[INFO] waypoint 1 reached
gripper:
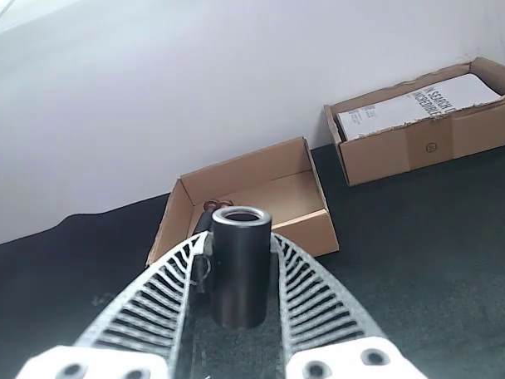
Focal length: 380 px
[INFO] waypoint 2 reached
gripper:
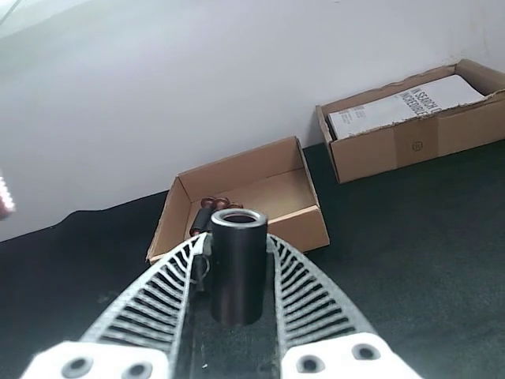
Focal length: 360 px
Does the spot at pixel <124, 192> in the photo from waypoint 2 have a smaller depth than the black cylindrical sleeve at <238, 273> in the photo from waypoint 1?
no

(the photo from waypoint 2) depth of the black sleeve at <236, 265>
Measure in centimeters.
11.6 cm

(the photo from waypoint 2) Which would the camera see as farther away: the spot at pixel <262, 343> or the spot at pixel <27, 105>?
the spot at pixel <27, 105>

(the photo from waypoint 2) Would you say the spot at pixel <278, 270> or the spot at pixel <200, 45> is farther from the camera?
the spot at pixel <200, 45>

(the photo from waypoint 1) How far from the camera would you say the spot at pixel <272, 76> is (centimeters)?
43.6 cm

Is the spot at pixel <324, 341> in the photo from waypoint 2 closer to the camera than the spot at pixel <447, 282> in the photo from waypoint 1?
yes

